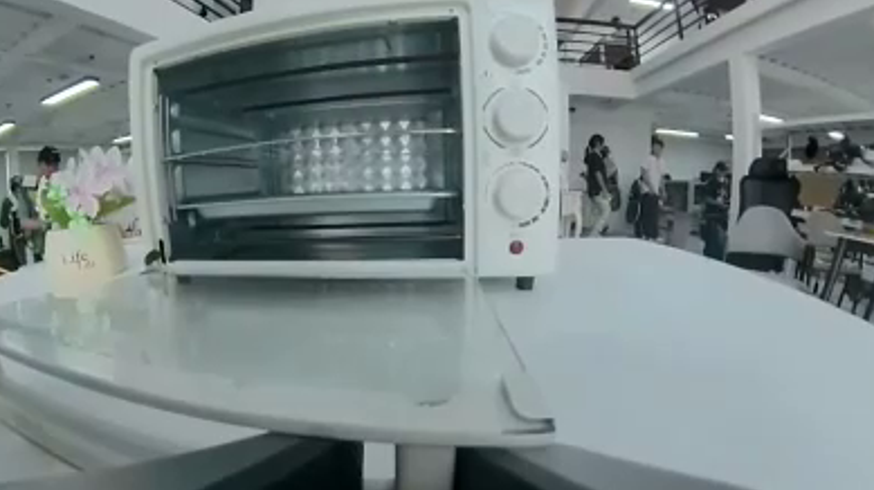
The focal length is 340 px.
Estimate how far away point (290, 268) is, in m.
0.316
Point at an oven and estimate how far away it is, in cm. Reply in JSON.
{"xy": [329, 131], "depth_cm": 53.7}
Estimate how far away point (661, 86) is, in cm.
414.3
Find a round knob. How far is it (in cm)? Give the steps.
Position in the image: (520, 192)
Edge pixels: (519, 165), (519, 221)
Apparent size = 221 - 165 = 56 px
Real size ≈ 4.7 cm
Depth = focal length * real size / apparent size = 340 * 4.7 / 56 = 28.5 cm
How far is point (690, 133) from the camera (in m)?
6.232
